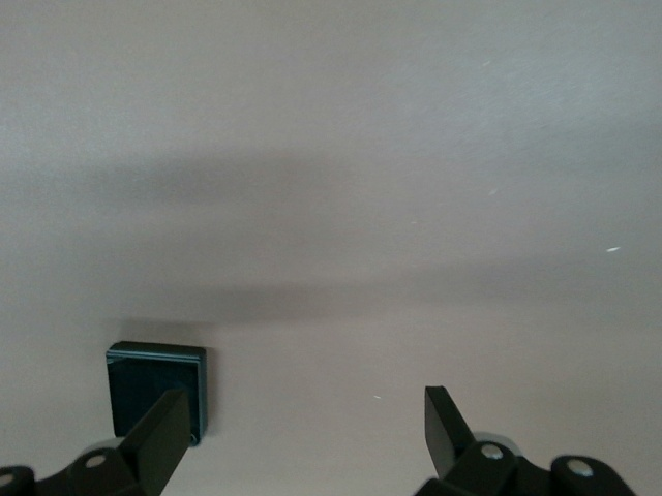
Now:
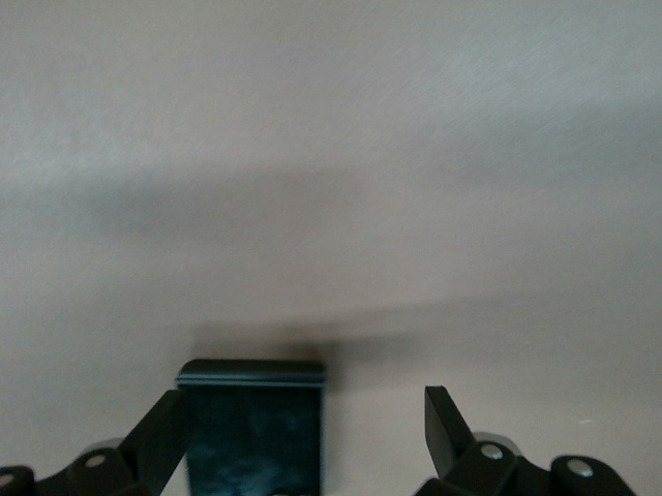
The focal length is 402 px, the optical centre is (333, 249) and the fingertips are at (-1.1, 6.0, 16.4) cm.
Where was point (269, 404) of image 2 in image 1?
[165, 372]
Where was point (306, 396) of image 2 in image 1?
[188, 368]
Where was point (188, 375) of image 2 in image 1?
[116, 351]
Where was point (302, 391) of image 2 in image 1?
[186, 365]
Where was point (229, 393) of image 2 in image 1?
[142, 364]
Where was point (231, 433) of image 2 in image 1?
[141, 390]
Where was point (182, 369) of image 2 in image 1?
[112, 346]
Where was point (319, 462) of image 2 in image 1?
[198, 414]
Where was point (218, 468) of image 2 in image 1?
[132, 413]
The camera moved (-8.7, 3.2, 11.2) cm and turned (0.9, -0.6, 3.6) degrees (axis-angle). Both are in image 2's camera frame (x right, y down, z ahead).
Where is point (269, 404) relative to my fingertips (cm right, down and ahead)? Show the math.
Match in image 1: (165, 372)
Lens distortion: small
With the camera's turn undone = (165, 372) rotated by (-0.9, 0.6, -3.6) degrees = (177, 389)
Disparity in x = 177 − 269 = -92 px
Pixels from centre = 177 − 333 = -156 px
Depth = (focal length × move right − pixels from centre × move ahead) ÷ disparity = (402 × (-8.7) − (-156) × 11.2) ÷ (-92) = (-3497.4 − (-1747.2)) ÷ (-92) = -1750.2 ÷ (-92) = 19.0 cm
Right of the camera = (x − centre x) × depth ÷ focal length = (269 − 333) × 19.0 ÷ 402 = -3.0 cm
Down from the camera = (y − centre y) × depth ÷ focal length = (404 − 249) × 19.0 ÷ 402 = 7.3 cm
From the fingertips = (right, down, depth) − fingertips = (-3.0, 7.3, 19.0) − (-1.1, 6.0, 16.4) = (-1.9, 1.3, 2.6) cm
Is that point where the fingertips would close? no
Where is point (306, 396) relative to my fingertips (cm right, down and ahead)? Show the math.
Match in image 1: (188, 368)
Lens distortion: small
With the camera's turn undone = (188, 368) rotated by (-0.9, 0.6, -3.6) degrees = (200, 383)
Disparity in x = 200 − 306 = -106 px
Pixels from centre = 200 − 333 = -133 px
Depth = (focal length × move right − pixels from centre × move ahead) ÷ disparity = (402 × (-8.7) − (-133) × 11.2) ÷ (-106) = (-3497.4 − (-1489.6)) ÷ (-106) = -2007.8 ÷ (-106) = 18.9 cm
Right of the camera = (x − centre x) × depth ÷ focal length = (306 − 333) × 18.9 ÷ 402 = -1.3 cm
Down from the camera = (y − centre y) × depth ÷ focal length = (396 − 249) × 18.9 ÷ 402 = 6.9 cm
From the fingertips = (right, down, depth) − fingertips = (-1.3, 6.9, 18.9) − (-1.1, 6.0, 16.4) = (-0.2, 0.9, 2.5) cm
Is that point where the fingertips would close? no
